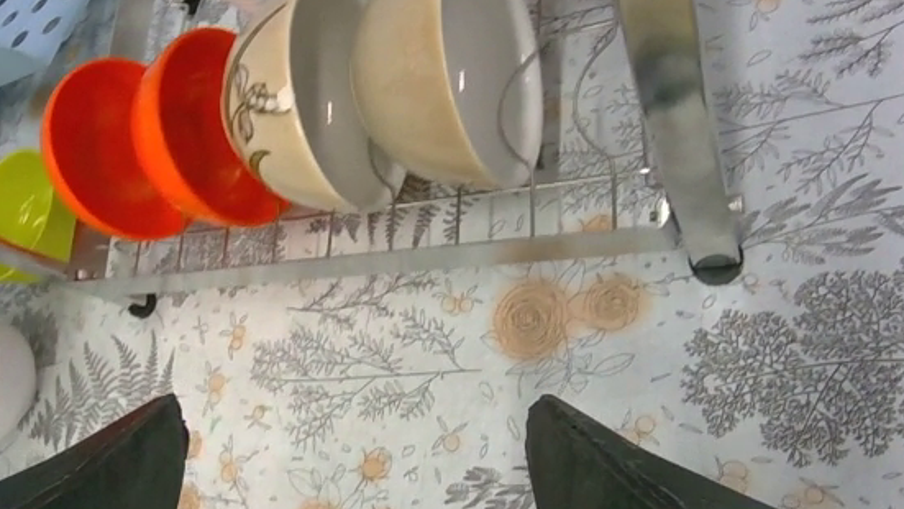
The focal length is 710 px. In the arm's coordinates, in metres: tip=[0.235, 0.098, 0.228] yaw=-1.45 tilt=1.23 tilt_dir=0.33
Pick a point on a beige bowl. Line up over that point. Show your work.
Beige bowl: at (296, 130)
Spot straight below the gripper: (603, 476)
Error right in the image ≈ -0.084 m
Error up in the image ≈ 0.143 m
Image right, in the arm's axes = (cos(yaw), sin(yaw)) = (cos(-1.45), sin(-1.45)) = (0.121, -0.993)
Image up, in the arm's axes = (-sin(yaw), cos(yaw)) = (0.993, 0.121)
Move = error right · image right + error up · image up = -0.084 · (0.121, -0.993) + 0.143 · (0.993, 0.121) = (0.132, 0.101) m
Target = tip + move = (0.235, 0.098) + (0.132, 0.101) = (0.367, 0.199) m
Length of the move = √(0.132² + 0.101²) = 0.166 m
Lined up before moving (within 0.02 m)? 0.166 ≥ 0.02, so no
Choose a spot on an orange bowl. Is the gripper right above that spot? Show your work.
Orange bowl: at (107, 191)
Spot straight below the gripper: (603, 476)
Error right in the image ≈ -0.207 m
Error up in the image ≈ 0.147 m
Image right, in the arm's axes = (cos(yaw), sin(yaw)) = (cos(-1.45), sin(-1.45)) = (0.121, -0.993)
Image up, in the arm's axes = (-sin(yaw), cos(yaw)) = (0.993, 0.121)
Move = error right · image right + error up · image up = -0.207 · (0.121, -0.993) + 0.147 · (0.993, 0.121) = (0.121, 0.223) m
Target = tip + move = (0.235, 0.098) + (0.121, 0.223) = (0.356, 0.321) m
Length of the move = √(0.121² + 0.223²) = 0.254 m
Lined up (within 0.02 m)? 0.254 ≥ 0.02, so no
